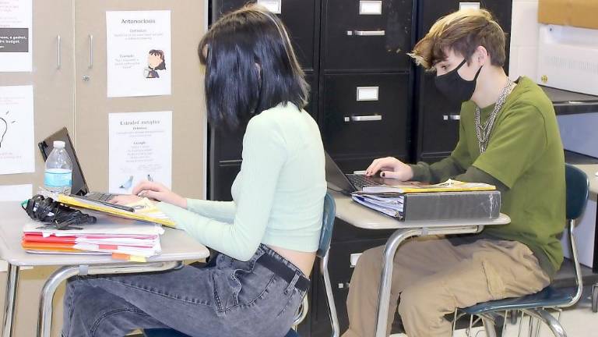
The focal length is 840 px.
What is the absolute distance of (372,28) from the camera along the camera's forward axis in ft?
11.0

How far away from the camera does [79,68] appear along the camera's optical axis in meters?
2.98

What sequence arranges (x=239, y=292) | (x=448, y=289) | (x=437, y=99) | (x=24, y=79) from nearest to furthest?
(x=239, y=292), (x=448, y=289), (x=24, y=79), (x=437, y=99)

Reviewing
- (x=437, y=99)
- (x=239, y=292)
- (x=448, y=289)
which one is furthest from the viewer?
(x=437, y=99)

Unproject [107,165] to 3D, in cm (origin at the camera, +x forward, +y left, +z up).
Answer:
(311, 71, 1)

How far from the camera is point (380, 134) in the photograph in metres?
3.44

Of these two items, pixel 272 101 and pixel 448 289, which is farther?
pixel 448 289

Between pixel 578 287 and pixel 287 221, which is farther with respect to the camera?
pixel 578 287

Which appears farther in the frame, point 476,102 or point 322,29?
point 322,29

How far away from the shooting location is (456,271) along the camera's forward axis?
2473 millimetres

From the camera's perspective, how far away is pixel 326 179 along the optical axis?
2523 millimetres

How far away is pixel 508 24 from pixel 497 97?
40.9 inches

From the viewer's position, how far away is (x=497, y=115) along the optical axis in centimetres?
260

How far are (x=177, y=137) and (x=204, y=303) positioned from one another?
4.30 ft

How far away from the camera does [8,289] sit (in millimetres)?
2240

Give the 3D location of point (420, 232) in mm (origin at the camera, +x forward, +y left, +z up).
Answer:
(2248, -328, -171)

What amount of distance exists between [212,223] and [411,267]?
830 mm

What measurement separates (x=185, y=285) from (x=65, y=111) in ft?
4.01

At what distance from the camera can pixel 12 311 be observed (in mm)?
2188

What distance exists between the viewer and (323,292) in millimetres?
3457

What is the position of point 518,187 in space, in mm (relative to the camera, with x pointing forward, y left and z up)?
(2539, -666, -58)

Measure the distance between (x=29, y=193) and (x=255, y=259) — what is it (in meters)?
1.33

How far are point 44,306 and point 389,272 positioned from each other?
0.93 m
